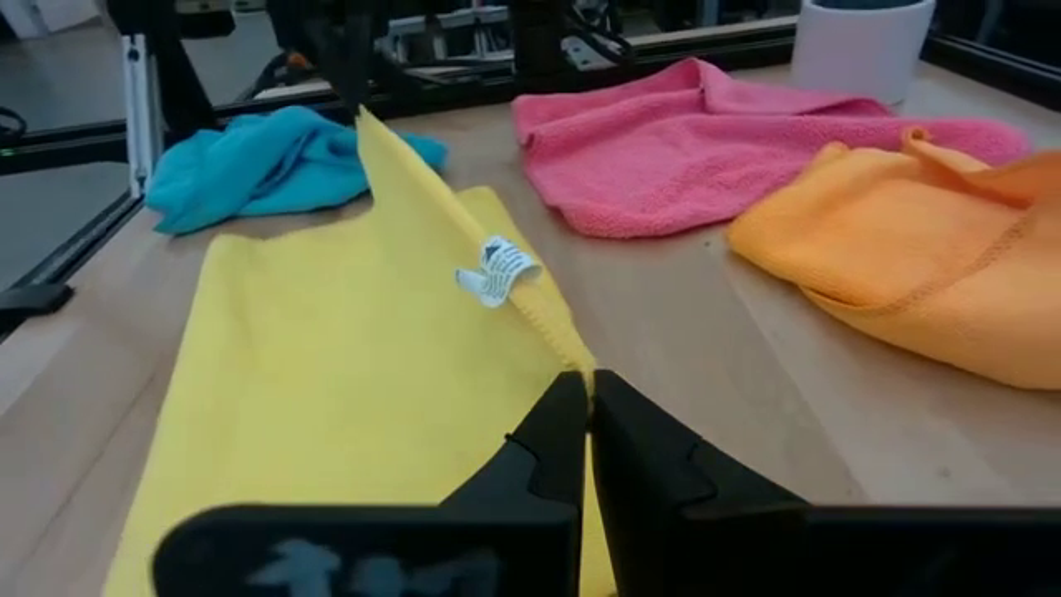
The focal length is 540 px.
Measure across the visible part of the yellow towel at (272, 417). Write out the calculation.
Actual span: about 25.3 cm
Endpoints: (119, 548), (508, 217)
Apparent span = sqrt((508 - 119)^2 + (548 - 217)^2) = 511 px
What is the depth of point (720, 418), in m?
0.214
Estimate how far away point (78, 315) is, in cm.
32.5
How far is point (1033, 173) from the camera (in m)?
0.230
